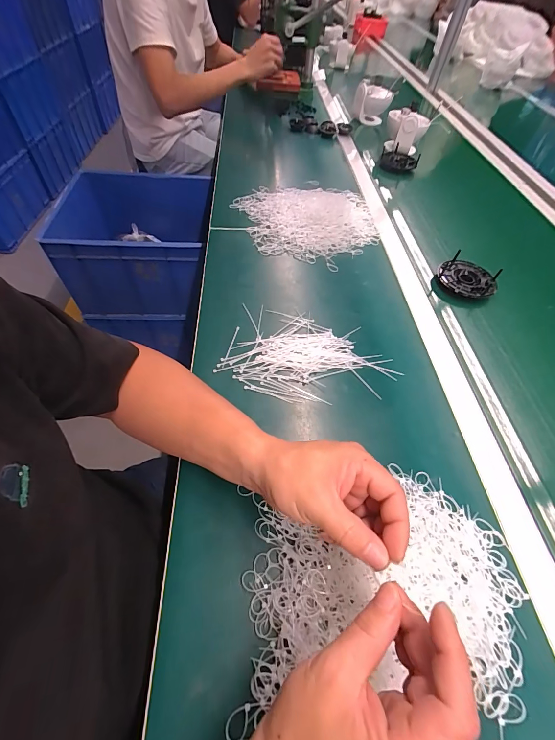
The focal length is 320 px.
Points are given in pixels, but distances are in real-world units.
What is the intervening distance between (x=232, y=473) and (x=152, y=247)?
78.2 centimetres

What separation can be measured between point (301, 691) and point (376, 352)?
37.8 centimetres

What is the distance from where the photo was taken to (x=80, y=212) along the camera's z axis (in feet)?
3.784

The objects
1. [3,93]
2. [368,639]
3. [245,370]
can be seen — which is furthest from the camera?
[3,93]

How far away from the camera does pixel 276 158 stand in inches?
41.02

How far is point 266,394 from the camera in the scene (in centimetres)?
41.9

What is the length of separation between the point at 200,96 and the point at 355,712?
52.69 inches

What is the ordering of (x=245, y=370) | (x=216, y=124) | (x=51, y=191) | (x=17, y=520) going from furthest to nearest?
(x=51, y=191), (x=216, y=124), (x=245, y=370), (x=17, y=520)

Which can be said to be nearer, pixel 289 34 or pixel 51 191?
pixel 289 34

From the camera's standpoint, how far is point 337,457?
0.248 m

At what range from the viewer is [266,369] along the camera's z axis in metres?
0.438

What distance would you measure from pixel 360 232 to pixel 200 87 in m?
0.773

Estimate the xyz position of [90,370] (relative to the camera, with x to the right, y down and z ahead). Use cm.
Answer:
(-17.0, 0.0, 29.0)

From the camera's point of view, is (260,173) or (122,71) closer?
(260,173)

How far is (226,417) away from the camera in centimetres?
30.0

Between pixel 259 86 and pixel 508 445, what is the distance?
131.8 cm

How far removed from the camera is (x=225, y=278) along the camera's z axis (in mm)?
534

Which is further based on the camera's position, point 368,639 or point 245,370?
point 245,370

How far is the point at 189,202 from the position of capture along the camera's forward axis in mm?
1151

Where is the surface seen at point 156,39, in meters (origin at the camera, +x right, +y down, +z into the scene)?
(-0.328, -0.895, 0.861)

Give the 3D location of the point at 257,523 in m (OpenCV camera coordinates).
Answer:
(-0.020, 0.157, 0.325)

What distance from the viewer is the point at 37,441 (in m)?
0.240

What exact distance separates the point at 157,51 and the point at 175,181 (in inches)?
12.54
